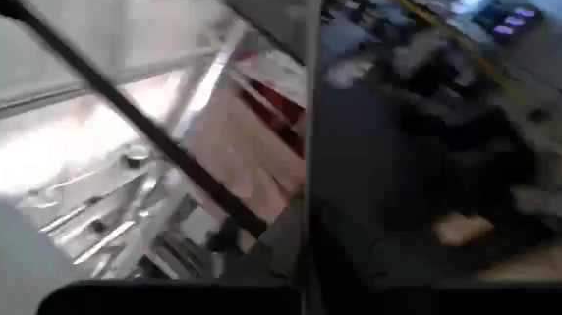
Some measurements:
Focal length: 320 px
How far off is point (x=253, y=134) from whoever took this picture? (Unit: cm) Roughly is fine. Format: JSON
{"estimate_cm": 212}
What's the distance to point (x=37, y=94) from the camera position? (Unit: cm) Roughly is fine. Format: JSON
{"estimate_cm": 242}
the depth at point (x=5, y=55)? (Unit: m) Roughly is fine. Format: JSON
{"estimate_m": 2.06}
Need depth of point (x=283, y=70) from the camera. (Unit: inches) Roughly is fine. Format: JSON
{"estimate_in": 82}
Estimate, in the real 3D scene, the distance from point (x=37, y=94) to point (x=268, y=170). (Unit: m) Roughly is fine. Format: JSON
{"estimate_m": 1.93}
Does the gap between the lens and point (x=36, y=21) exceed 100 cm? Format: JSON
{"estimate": false}
